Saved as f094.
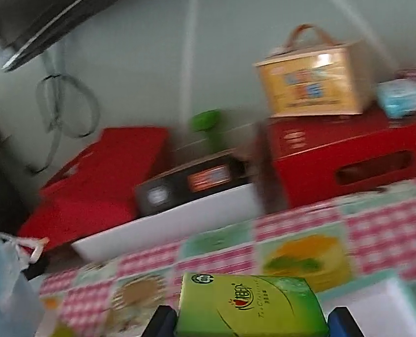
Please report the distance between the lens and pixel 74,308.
17.4 in
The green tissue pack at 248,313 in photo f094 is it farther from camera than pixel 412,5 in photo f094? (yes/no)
no
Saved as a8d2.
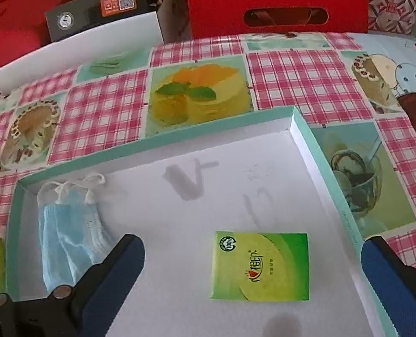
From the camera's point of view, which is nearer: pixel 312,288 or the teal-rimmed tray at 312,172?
pixel 312,288
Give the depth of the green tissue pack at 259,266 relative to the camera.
6.1 in
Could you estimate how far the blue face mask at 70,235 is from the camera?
7.4 in
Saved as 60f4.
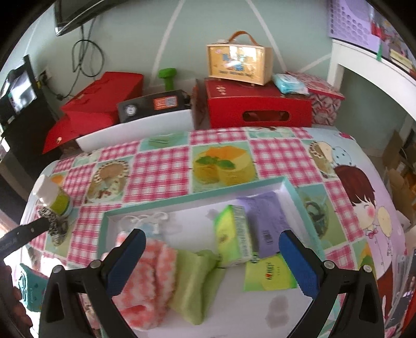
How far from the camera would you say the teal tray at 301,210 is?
7.5 in
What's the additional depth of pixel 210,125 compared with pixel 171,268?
10.5 in
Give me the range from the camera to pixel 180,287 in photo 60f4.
5.5 in
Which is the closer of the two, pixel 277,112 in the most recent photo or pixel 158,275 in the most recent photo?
pixel 158,275 in the most recent photo
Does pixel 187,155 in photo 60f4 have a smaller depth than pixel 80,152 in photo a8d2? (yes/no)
no
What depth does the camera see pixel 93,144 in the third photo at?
15.5 in
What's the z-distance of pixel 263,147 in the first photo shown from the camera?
25.7 in
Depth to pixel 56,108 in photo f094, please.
31.2 in
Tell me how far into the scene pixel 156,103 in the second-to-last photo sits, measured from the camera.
10.9 in
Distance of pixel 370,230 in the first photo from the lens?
12.5 in
